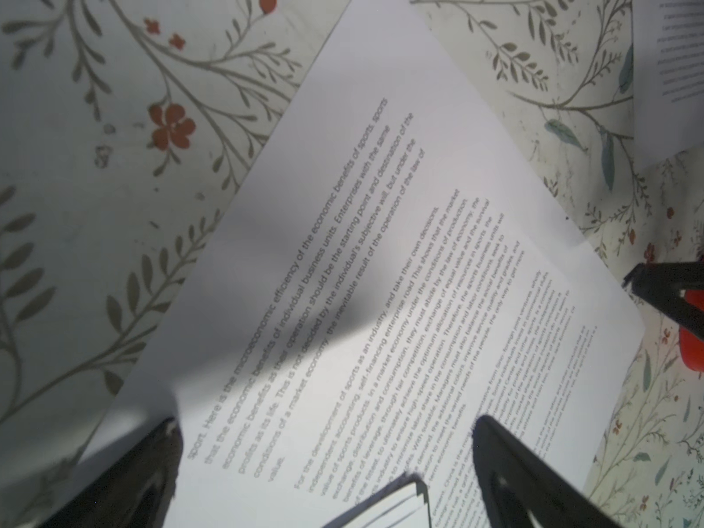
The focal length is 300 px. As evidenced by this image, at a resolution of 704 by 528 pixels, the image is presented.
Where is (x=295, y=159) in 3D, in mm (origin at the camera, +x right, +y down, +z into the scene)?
(-21, -35, 104)

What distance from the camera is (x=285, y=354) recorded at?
109mm

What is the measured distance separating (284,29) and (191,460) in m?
0.139

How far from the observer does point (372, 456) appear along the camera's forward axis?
133mm

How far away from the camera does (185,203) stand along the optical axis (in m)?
0.088

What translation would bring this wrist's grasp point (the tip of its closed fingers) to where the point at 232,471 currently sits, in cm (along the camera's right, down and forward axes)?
(-3.4, 1.9, 0.9)

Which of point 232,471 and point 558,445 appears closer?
point 232,471

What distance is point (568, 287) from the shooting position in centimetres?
19.5

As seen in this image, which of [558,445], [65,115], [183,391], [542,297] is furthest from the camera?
[558,445]

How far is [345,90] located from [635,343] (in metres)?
0.282

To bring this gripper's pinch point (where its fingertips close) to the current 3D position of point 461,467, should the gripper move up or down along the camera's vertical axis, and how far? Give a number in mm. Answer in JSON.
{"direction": "down", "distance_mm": 50}

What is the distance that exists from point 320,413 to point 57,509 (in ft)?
0.275

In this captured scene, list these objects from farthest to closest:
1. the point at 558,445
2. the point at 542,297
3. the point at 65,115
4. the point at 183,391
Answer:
the point at 558,445, the point at 542,297, the point at 183,391, the point at 65,115

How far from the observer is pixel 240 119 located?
94 millimetres

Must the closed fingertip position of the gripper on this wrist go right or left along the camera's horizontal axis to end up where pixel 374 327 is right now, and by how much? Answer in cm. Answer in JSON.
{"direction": "right", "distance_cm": 1.8}

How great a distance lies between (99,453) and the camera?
0.083m

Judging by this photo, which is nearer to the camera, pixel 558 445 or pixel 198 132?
pixel 198 132

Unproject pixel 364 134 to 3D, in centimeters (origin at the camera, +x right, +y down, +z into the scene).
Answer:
(0.4, -4.7, 11.6)

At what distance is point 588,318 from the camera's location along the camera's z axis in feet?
0.688

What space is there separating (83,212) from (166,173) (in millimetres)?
24

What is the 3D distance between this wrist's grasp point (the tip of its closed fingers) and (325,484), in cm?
4.5

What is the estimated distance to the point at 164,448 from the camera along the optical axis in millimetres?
80

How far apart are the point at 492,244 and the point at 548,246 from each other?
4.7 centimetres

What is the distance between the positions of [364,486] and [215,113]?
0.151 m

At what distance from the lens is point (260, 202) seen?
0.099 metres

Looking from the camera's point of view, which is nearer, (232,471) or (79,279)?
(79,279)

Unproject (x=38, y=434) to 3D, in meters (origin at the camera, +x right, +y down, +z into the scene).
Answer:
(-0.088, 0.045, 0.075)
